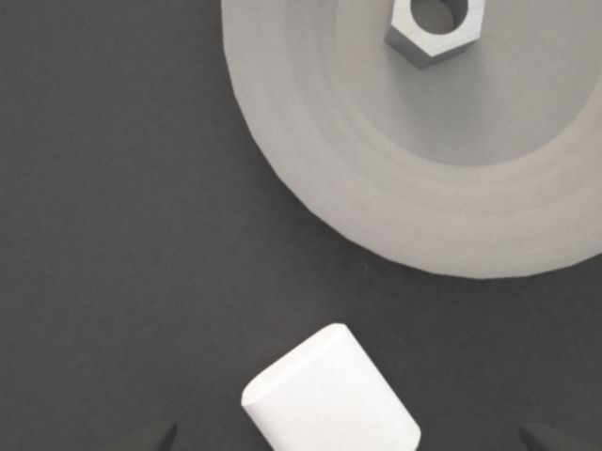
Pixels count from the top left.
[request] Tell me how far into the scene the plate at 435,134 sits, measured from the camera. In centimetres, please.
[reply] 15.5 centimeters
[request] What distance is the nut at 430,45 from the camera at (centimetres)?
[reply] 14.1 centimeters
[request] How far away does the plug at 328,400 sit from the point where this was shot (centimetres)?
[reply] 13.9 centimeters
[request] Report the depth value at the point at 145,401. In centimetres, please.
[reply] 16.0 centimeters
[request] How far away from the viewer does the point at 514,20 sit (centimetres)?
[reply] 15.5 centimeters
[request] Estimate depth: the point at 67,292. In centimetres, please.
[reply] 15.9 centimeters
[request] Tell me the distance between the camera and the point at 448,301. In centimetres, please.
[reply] 16.0 centimeters
